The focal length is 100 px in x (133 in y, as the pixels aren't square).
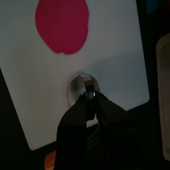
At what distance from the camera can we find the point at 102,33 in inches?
7.92

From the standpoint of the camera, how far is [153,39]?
0.702 ft

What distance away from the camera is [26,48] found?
19.1cm

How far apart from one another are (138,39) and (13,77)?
0.253m

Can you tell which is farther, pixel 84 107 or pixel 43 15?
pixel 43 15

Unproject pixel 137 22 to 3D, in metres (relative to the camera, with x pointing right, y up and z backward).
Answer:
(0.104, 0.092, -0.204)

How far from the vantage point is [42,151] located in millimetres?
223

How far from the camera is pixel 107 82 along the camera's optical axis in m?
0.214

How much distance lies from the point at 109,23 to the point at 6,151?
0.947 feet

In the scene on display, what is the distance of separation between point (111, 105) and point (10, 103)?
0.203 meters

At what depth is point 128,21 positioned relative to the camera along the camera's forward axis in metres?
0.199

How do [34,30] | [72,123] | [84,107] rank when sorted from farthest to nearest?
[34,30]
[84,107]
[72,123]

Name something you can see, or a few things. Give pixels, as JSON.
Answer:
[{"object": "cutter", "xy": [75, 85]}]

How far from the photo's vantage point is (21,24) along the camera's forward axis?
0.186 m

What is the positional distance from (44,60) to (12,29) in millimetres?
69

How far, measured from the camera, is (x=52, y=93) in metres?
0.207

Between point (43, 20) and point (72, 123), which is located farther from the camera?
point (43, 20)

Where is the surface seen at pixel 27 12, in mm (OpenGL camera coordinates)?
(-101, 97, -183)
